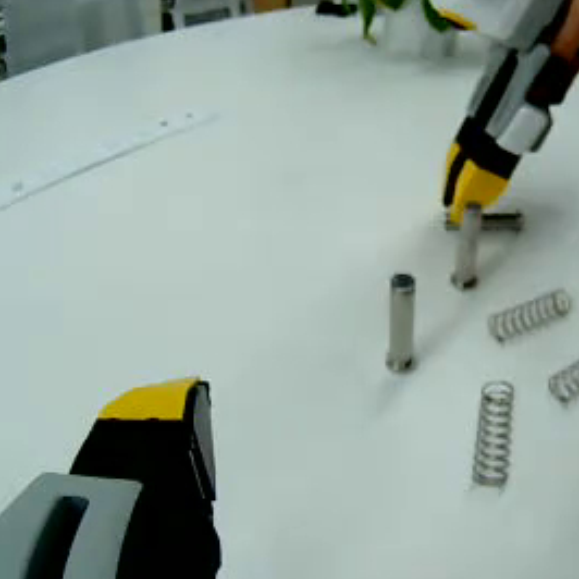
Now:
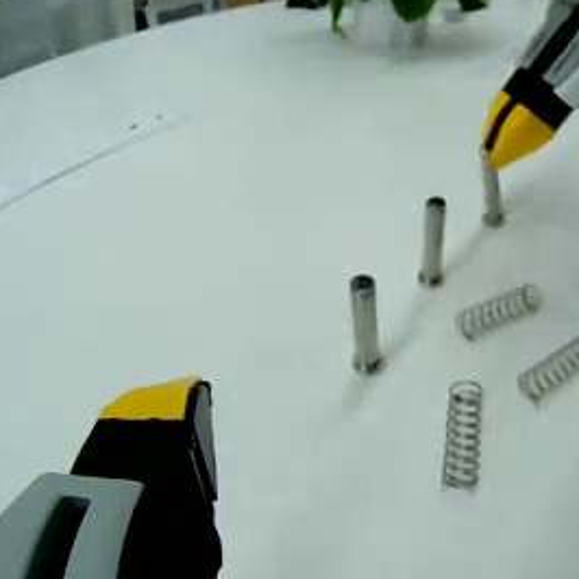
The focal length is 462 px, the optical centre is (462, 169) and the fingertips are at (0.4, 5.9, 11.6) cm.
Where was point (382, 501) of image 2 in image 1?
[409, 498]
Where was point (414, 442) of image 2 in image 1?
[443, 442]
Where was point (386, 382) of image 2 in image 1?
[417, 381]
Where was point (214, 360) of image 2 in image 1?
[231, 358]
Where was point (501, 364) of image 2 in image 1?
[532, 367]
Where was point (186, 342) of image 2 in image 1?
[208, 339]
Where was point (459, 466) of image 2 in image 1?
[489, 464]
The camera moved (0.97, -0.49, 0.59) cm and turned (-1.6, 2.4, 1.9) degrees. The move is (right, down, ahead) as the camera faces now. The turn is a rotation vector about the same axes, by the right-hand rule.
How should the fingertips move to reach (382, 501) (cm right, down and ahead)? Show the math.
Same point in image 1: (409, 498)
Lens distortion: too large to triangulate
Depth ≈ 15.9 cm
Right of the camera ≈ -3.5 cm
Down from the camera ≈ 14.3 cm
Offset = (right, down, depth) - fingertips = (-3.5, 14.3, 15.9) - (0.4, 5.9, 11.6) = (-3.9, 8.4, 4.3) cm
If I closed now, would that point be between the fingertips? no
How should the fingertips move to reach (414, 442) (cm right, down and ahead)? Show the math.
Same point in image 1: (443, 442)
Lens distortion: too large to triangulate
Depth ≈ 18.8 cm
Right of the camera ≈ -2.3 cm
Down from the camera ≈ 12.8 cm
Offset = (right, down, depth) - fingertips = (-2.3, 12.8, 18.8) - (0.4, 5.9, 11.6) = (-2.7, 6.9, 7.2) cm
If I closed now, would that point be between the fingertips? no
